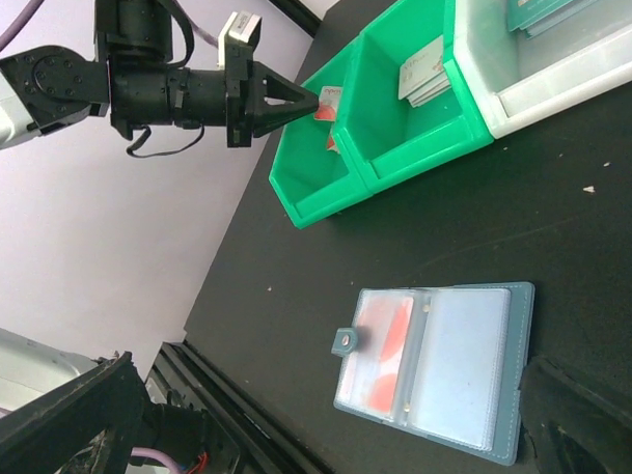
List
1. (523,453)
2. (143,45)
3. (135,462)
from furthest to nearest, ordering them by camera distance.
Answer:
(135,462) > (143,45) > (523,453)

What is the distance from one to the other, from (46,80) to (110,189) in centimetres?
37.5

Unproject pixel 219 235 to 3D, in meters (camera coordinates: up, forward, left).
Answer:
(0.002, 0.799, 0.189)

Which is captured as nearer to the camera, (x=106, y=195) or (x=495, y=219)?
(x=495, y=219)

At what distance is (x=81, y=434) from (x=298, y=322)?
0.366 meters

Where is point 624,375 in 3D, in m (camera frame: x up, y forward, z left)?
(-0.068, 0.194, -0.150)

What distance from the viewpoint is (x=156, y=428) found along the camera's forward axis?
1.369ft

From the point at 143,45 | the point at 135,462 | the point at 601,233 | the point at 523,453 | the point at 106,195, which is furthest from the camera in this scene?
the point at 106,195

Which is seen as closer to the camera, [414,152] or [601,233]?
[601,233]

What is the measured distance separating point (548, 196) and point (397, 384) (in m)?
0.164

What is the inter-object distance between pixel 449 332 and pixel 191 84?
323 mm

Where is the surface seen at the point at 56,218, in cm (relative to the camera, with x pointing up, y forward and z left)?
(3.0, 65.4, 42.0)

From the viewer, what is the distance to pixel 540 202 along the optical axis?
0.270m

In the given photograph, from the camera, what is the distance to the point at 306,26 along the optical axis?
2.893 feet

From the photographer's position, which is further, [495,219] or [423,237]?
[423,237]

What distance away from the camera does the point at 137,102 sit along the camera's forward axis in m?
0.383

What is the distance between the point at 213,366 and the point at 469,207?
41.4cm

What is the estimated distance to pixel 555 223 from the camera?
255mm

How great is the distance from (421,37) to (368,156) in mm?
153

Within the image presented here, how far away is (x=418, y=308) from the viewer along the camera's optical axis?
300 mm

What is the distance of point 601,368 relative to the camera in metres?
0.202

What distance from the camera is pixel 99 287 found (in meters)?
0.689

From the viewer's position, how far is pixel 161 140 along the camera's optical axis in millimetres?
737
